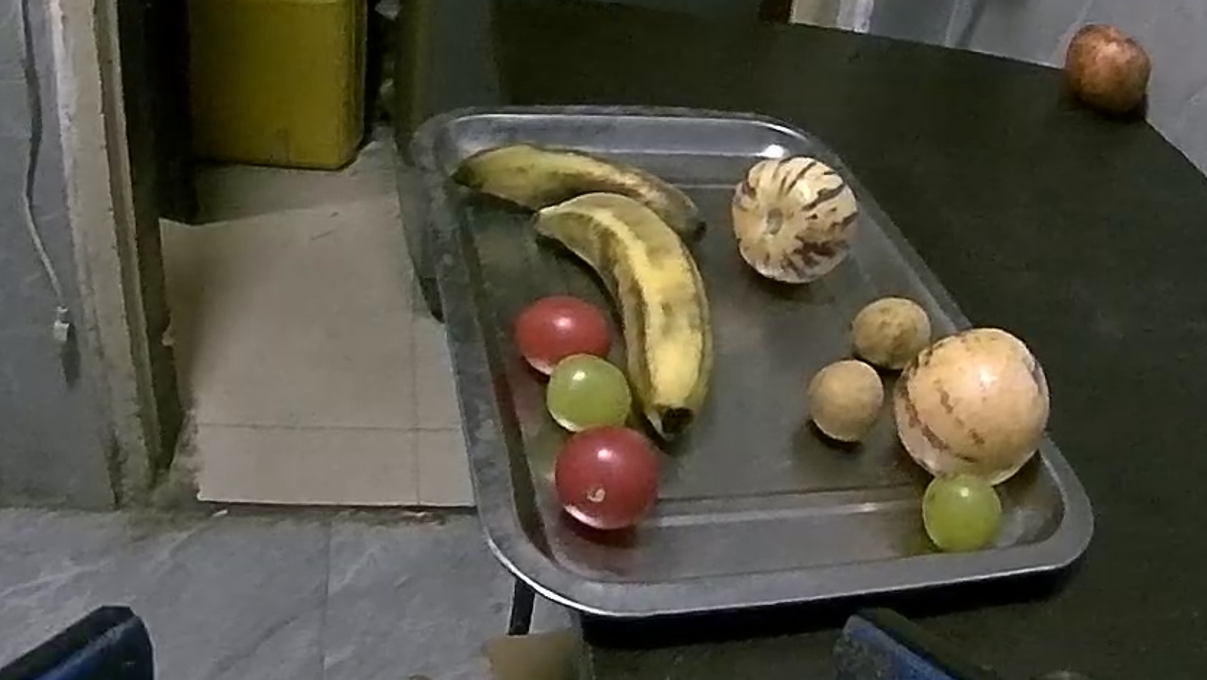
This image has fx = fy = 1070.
Query: Ignore everything else; how wide is the striped melon at pixel column 791, row 207?
[1] 3.5 cm
[2] 4.9 cm
Result: 2
Query: Ignore everything else; how wide is the red fruit at pixel column 607, row 468?
[1] 5.9 cm
[2] 2.9 cm
Result: 2
Query: For this image, determine the depth of the small brown fruit at pixel column 888, row 330.
[1] 37.8 cm
[2] 25.4 cm
Result: 1
Query: Between the tan round fruit at pixel column 969, row 402 and the striped melon at pixel column 791, row 207, how far is it?
[1] 12.2 cm
[2] 19.5 cm
[3] 7.7 cm
[4] 31.1 cm
Result: 1
